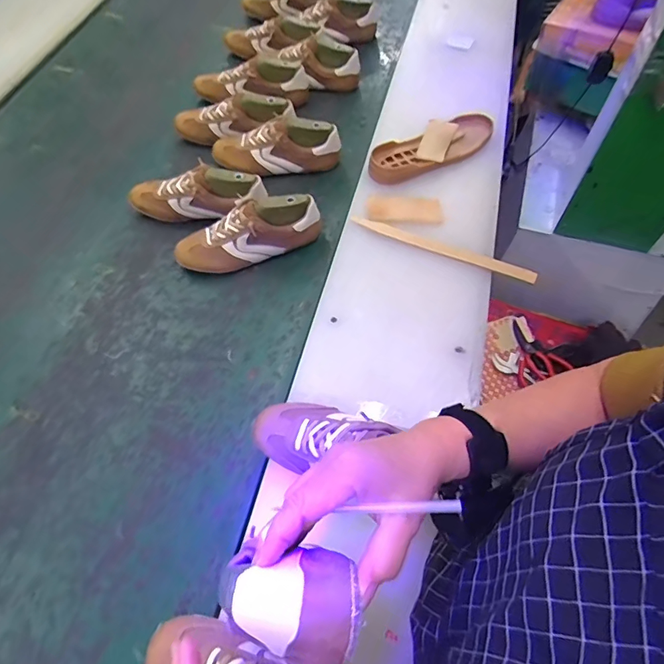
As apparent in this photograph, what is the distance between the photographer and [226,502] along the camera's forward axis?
22.97 inches

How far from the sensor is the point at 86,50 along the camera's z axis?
3.873 feet

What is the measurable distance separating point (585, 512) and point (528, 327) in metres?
0.799

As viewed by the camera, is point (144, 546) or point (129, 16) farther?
point (129, 16)

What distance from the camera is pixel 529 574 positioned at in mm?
250

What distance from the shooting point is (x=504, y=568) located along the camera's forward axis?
0.284 metres

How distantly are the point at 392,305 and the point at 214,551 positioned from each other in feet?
1.337

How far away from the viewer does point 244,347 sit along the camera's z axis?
716mm

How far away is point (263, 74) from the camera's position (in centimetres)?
98.8

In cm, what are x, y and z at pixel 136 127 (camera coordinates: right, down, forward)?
(-44.4, -46.4, 103.5)

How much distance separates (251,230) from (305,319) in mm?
178

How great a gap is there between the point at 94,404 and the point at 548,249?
2.754 feet

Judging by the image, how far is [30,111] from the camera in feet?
3.437

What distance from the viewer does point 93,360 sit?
704 millimetres

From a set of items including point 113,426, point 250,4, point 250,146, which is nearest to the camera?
point 113,426

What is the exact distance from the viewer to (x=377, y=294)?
2.273 ft

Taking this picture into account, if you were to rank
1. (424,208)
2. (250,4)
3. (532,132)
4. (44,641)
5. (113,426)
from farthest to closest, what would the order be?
1. (250,4)
2. (532,132)
3. (424,208)
4. (113,426)
5. (44,641)

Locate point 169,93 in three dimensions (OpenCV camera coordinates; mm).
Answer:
(-384, -565, 1078)

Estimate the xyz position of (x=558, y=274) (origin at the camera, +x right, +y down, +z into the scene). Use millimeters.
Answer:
(451, -114, 906)

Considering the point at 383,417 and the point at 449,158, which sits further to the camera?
the point at 449,158

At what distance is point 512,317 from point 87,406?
0.823 m

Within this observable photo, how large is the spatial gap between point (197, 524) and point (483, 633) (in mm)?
408

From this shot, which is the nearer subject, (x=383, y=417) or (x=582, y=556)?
(x=582, y=556)
